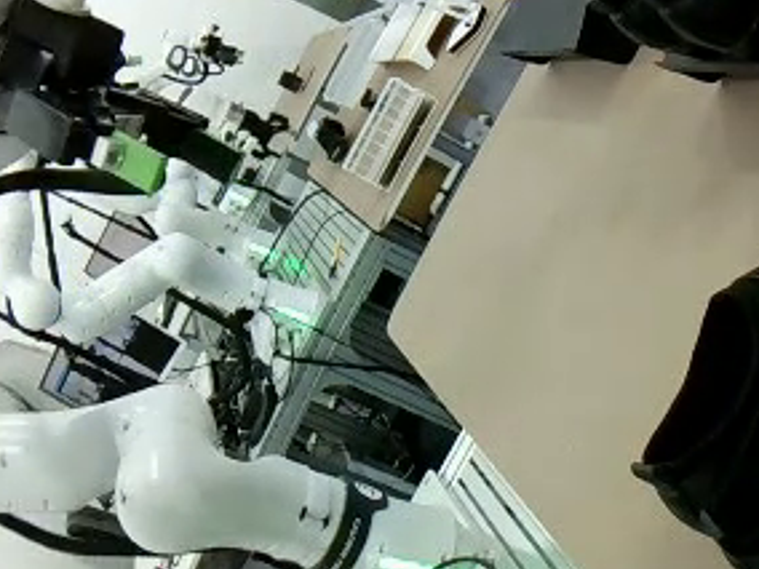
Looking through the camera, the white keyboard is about 1787 millimeters away.
